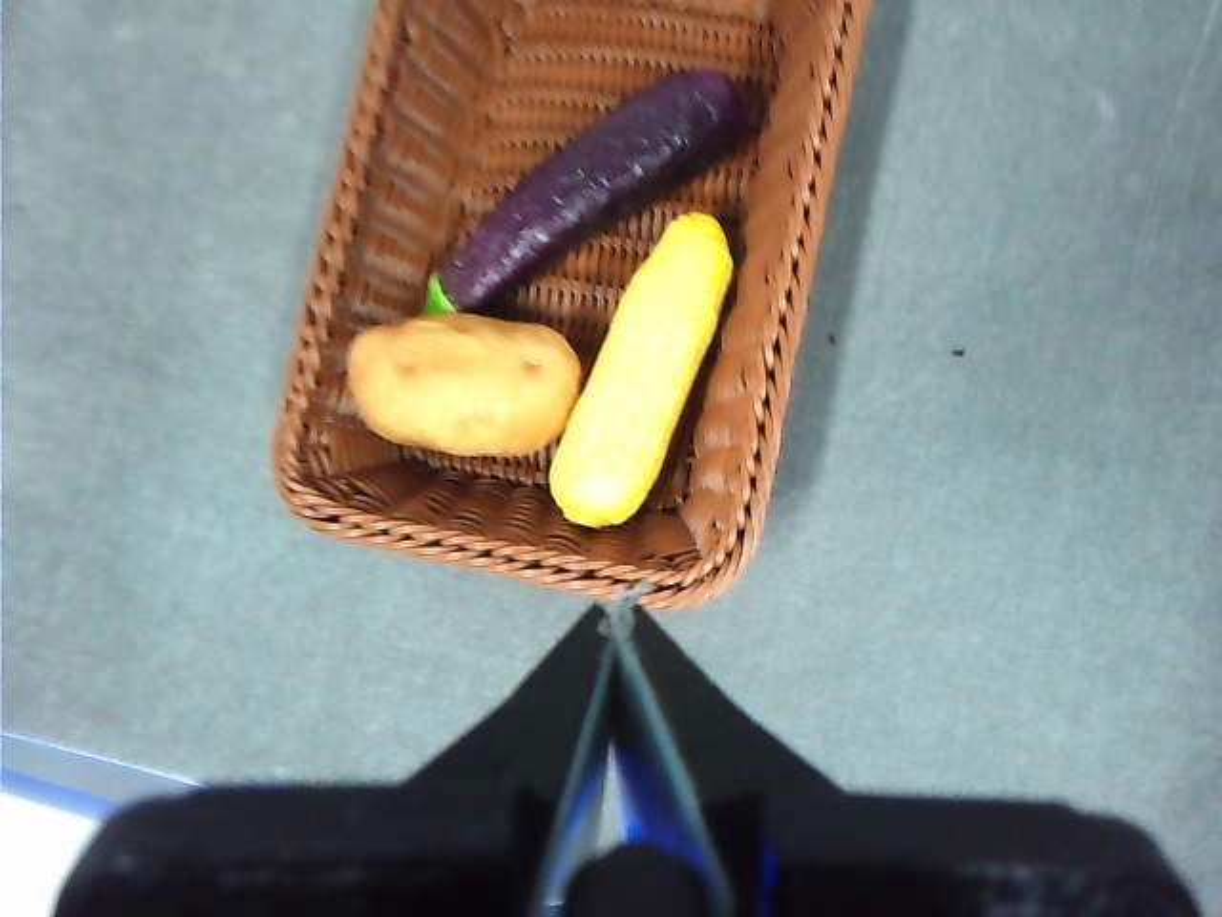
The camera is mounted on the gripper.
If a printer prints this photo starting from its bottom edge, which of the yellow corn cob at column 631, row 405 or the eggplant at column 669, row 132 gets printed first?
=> The yellow corn cob.
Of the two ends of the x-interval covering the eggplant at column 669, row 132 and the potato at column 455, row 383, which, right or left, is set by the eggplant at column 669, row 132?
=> Right.
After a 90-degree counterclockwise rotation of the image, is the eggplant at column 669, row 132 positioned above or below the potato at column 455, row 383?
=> Above.
